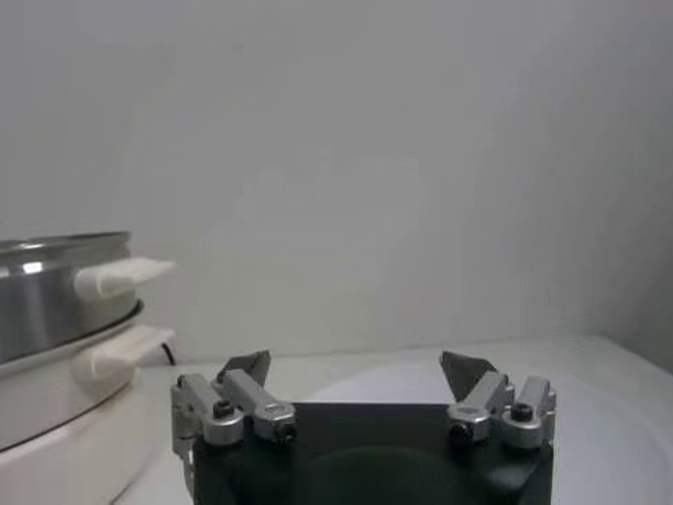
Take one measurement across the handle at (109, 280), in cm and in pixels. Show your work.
True size ≈ 8.7 cm
Endpoints: (74, 288), (173, 266)
Apparent size = √((173 - 74)² + (288 - 266)²) = 101 px
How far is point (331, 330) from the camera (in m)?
0.694
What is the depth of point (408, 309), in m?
0.684
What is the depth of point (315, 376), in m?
0.614
